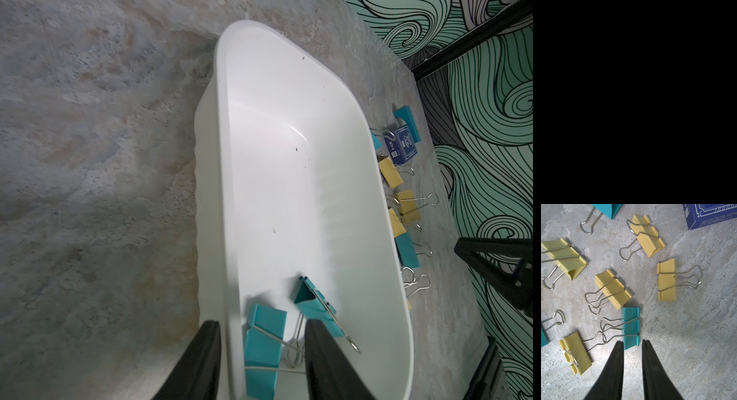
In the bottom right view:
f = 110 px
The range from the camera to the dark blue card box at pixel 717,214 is 0.15 metres.
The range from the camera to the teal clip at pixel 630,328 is 0.15 metres.
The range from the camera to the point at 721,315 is 0.17 metres.
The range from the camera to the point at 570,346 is 0.15 metres.
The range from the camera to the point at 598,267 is 0.16 metres.
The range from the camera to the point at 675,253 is 0.17 metres.
